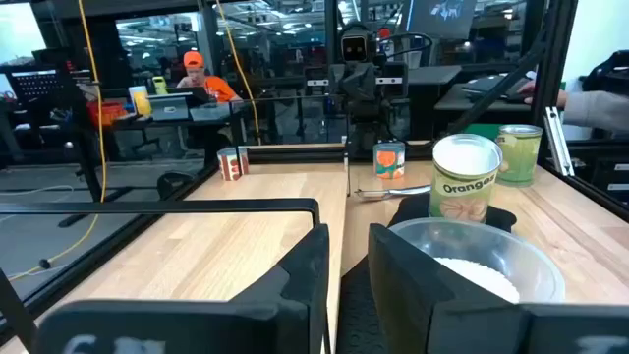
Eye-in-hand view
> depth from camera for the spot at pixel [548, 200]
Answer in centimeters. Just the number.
51.7
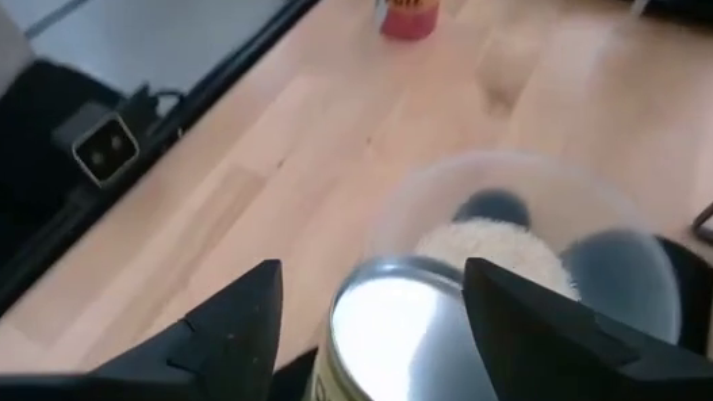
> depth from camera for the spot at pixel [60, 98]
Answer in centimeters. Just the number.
48.3
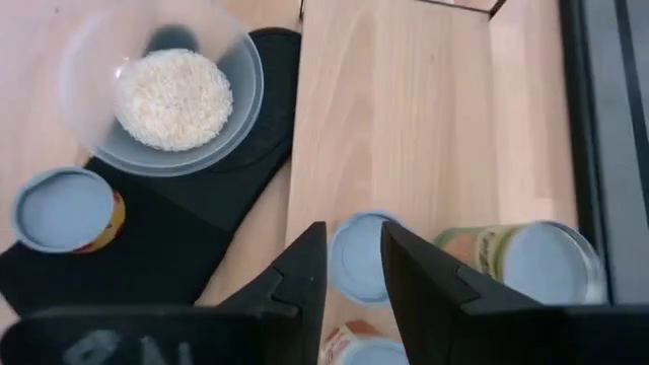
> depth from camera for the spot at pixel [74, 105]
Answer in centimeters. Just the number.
25.6
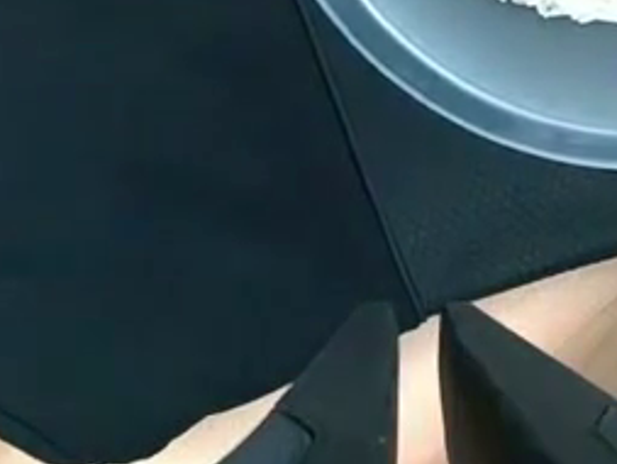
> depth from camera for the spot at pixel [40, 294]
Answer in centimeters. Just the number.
20.1
